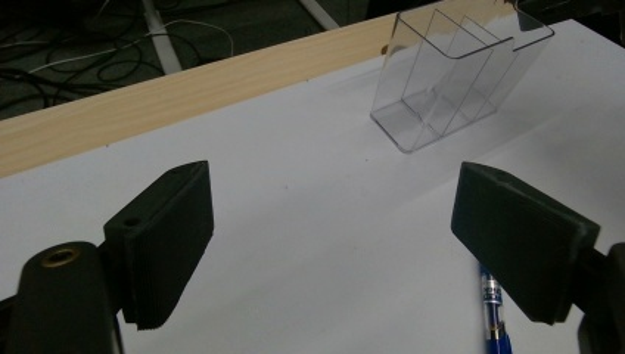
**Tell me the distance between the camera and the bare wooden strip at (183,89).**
35.2 cm or so.

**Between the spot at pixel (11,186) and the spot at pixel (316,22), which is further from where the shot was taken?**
That would be the spot at pixel (316,22).

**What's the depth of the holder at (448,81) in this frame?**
The camera is 22.3 cm from the holder at (448,81).

